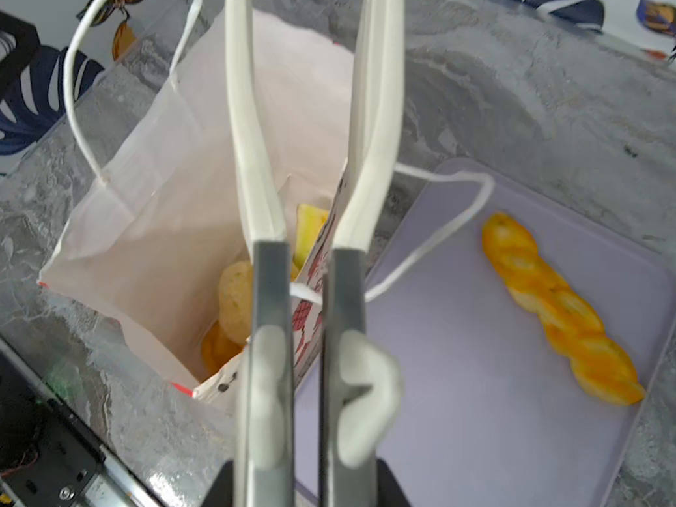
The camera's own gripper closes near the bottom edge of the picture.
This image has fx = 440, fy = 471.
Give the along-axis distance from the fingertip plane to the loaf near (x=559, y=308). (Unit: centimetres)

Roughly 29 cm ahead of the tips.

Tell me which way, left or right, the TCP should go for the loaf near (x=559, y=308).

Pretty sure it's right.

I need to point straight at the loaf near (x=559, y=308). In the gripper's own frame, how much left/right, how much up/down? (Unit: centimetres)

You'd move 24 cm to the right and 16 cm down.

